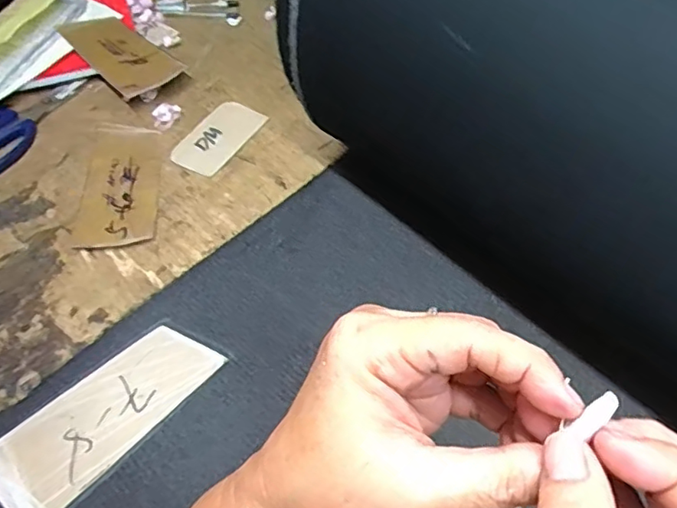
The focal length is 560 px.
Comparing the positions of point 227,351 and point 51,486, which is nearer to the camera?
point 51,486

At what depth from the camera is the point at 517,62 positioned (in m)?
0.459

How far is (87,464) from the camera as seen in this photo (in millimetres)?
390

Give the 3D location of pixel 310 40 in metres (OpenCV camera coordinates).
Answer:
(-0.020, -0.157, 0.414)

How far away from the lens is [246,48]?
26.19 inches

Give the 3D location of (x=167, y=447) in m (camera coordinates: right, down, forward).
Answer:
(-0.122, 0.138, 0.405)

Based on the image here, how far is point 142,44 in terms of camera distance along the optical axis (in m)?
0.652

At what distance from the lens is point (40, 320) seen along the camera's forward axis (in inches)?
18.26

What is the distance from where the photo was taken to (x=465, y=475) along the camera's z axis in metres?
0.171

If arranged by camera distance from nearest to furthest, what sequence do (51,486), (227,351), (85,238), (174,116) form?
(51,486) < (227,351) < (85,238) < (174,116)

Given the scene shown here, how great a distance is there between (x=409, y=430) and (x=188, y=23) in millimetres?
664

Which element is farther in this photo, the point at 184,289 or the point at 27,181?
the point at 27,181

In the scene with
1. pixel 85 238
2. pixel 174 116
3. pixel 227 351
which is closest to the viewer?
pixel 227 351

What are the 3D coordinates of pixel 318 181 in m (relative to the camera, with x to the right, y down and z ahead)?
(-0.019, -0.070, 0.542)

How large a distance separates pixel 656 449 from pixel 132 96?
1.882 ft

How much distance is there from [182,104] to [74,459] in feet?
1.212

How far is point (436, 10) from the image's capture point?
0.428 m

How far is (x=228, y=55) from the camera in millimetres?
658

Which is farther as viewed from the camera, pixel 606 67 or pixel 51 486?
pixel 606 67

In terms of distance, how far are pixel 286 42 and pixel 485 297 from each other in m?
0.254

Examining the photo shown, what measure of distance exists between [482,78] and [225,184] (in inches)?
10.05

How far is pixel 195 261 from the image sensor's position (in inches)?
19.48

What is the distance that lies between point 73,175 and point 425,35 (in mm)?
360
